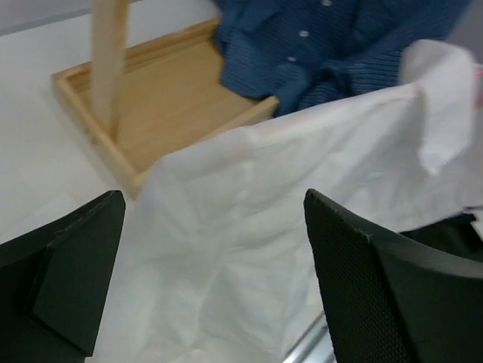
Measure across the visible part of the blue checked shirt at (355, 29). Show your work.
Physical span ≈ 41.5 cm
Endpoints: (217, 29), (451, 29)
Span in pixels = 451 − 217 = 234 px
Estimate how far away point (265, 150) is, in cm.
18.4
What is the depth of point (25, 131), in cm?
53.1
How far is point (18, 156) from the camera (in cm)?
50.7
